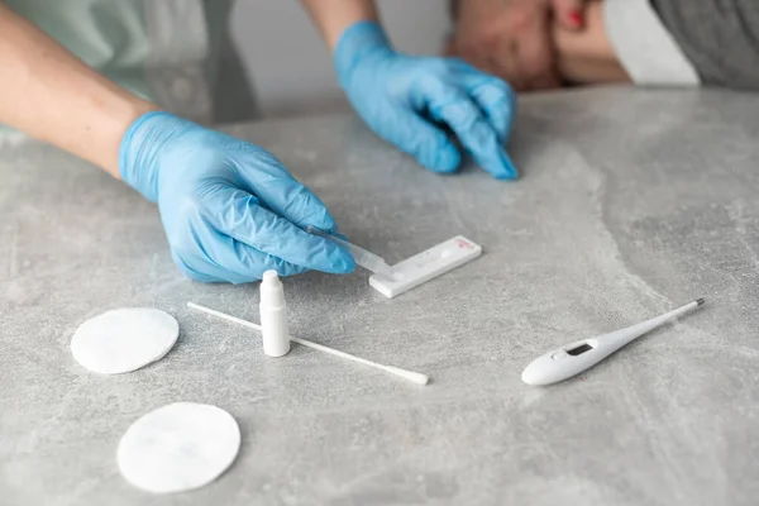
**Question:** How much distance separates the camera from the digital thermometer?
(A) 64.0cm
(B) 34.1cm
**Answer:** (A) 64.0cm

**Question:** distance from camera to the small plastic vial?
(A) 63.9cm
(B) 106.9cm
**Answer:** (A) 63.9cm

**Question:** How far apart are the blue nitrile glove at 225,204 and the round cotton pad at 178,447 in real space, point to point?
(A) 15.0cm
(B) 24.2cm
(C) 63.1cm
(D) 39.1cm
**Answer:** (A) 15.0cm

**Question:** What's the distance between the small plastic vial at 273,315 and the cotton swab at 321,348?
(A) 1.7cm
(B) 3.8cm
**Answer:** (B) 3.8cm

**Question:** Distance from camera: which is greater, the white rapid test cassette or the round cotton pad at 178,447?
(A) the white rapid test cassette
(B) the round cotton pad
**Answer:** (A) the white rapid test cassette

**Question:** Given pixel 19,187 and the blue nitrile glove at 225,204, return the one farther from the camera.
(A) the blue nitrile glove at 225,204
(B) pixel 19,187
**Answer:** (B) pixel 19,187

